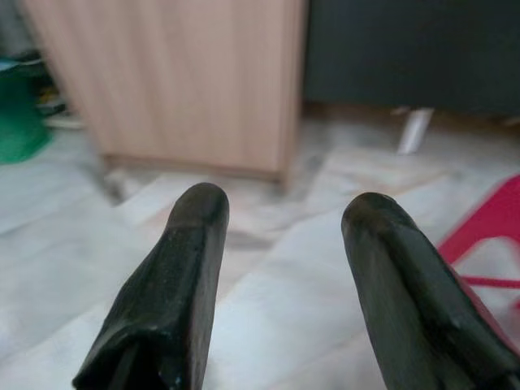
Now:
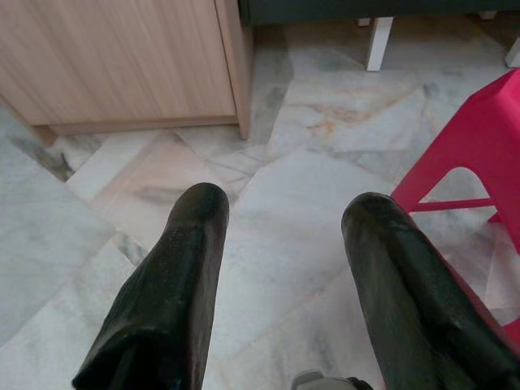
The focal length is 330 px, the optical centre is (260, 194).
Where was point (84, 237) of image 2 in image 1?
[124, 259]
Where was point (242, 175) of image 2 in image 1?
[277, 227]
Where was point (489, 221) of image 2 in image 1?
[514, 307]
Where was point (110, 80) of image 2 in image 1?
[180, 125]
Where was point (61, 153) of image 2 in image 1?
[115, 182]
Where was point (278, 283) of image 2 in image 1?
[301, 332]
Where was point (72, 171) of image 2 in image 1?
[122, 199]
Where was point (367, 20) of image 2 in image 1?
[399, 111]
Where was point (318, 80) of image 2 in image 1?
[354, 154]
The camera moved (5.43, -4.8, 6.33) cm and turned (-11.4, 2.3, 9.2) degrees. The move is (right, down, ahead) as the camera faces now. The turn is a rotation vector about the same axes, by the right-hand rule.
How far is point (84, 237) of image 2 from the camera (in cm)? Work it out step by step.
Same point in image 1: (124, 259)
Lens distortion: small
Without the rotation = (124, 259) rotated by (11.4, -2.3, -9.2) degrees = (119, 215)
Parallax in x = 119 - 84 = 35 px
Pixels from centre = 119 - 260 = -141 px
Depth = (focal length * move right - pixels from centre * move ahead) / parallax = (330 * 5.43 - (-141) * 6.33) / 35 = (1791.9 - (-892.53)) / 35 = 2684.43 / 35 = 76.7 cm
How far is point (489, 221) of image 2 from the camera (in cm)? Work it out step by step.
Same point in image 1: (514, 307)
Lens distortion: small
Without the rotation = (514, 307) rotated by (11.4, -2.3, -9.2) degrees = (494, 198)
Parallax in y = 198 - 221 = -23 px
Pixels from centre = 198 - 194 = 4 px
Depth = (focal length * move down - pixels from centre * move ahead) / parallax = (330 * (-4.8) - 4 * 6.33) / (-23) = (-1584 - 25.32) / (-23) = -1609.32 / (-23) = 70.0 cm
